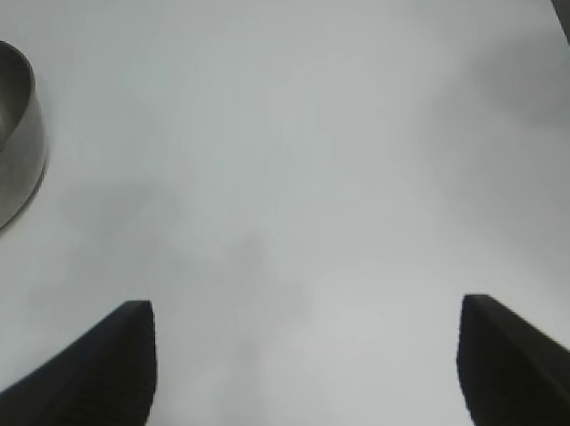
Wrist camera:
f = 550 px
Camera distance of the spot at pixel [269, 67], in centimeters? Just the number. 51.3
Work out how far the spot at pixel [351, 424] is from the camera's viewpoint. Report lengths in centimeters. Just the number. 32.2
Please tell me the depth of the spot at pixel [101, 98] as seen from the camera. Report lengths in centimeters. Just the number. 50.2
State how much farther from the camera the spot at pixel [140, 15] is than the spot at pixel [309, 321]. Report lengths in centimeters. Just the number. 21.5
